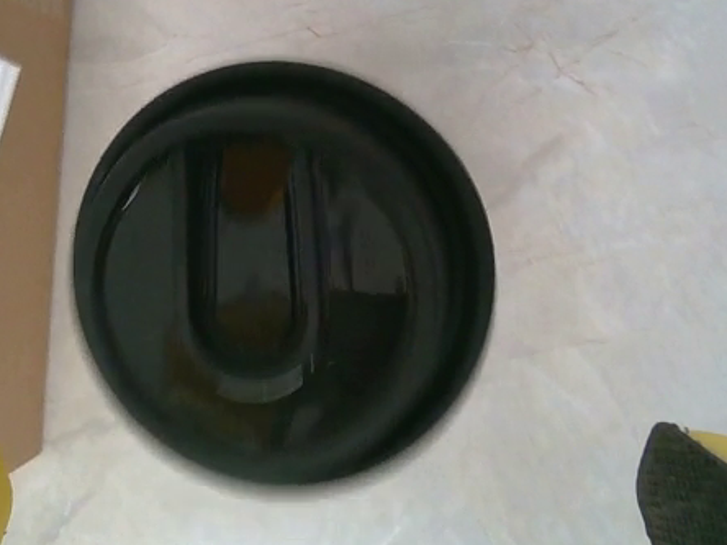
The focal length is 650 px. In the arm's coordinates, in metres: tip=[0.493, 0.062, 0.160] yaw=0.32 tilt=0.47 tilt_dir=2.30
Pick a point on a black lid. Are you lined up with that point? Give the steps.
Black lid: at (284, 270)
Going straight down, the gripper lands at: (352, 417)
Offset right in the image ≈ -0.011 m
Offset up in the image ≈ 0.027 m
Image right, in the arm's axes = (cos(yaw), sin(yaw)) = (cos(0.32), sin(0.32)) = (0.949, 0.315)
Image up, in the arm's axes = (-sin(yaw), cos(yaw)) = (-0.315, 0.949)
Move = offset right × image right + offset up × image up = -0.011 × (0.949, 0.315) + 0.027 × (-0.315, 0.949) = (-0.019, 0.022) m
New position = tip + move = (0.493, 0.062) + (-0.019, 0.022) = (0.474, 0.084) m
Length of the move = √((-0.019)² + 0.022²) = 0.029 m
Lined up (within 0.02 m)? 0.029 ≥ 0.02, so no
